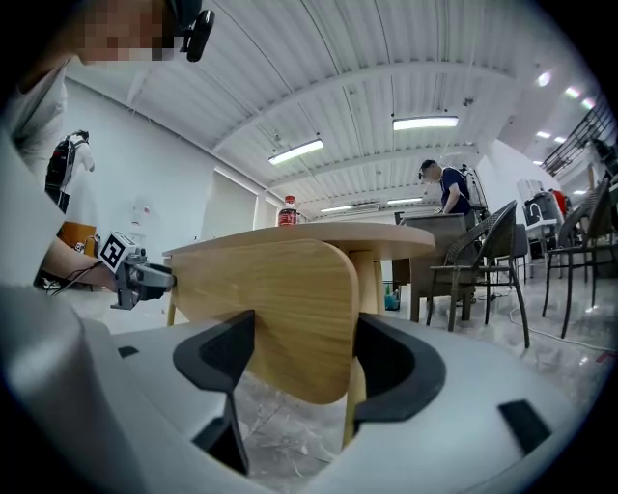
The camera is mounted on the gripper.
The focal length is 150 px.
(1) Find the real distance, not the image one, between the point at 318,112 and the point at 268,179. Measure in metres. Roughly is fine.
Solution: Around 2.5 meters.
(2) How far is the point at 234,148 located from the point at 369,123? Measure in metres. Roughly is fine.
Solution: Around 2.8 meters.
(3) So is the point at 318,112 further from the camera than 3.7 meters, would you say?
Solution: No.
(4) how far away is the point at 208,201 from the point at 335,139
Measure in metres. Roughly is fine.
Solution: Around 3.0 meters.
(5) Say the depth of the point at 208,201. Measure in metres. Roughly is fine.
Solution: Around 2.7 meters.
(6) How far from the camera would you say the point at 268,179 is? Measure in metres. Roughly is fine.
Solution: Around 4.1 meters.
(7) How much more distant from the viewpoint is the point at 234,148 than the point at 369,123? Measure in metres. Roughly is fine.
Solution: Around 0.6 meters.
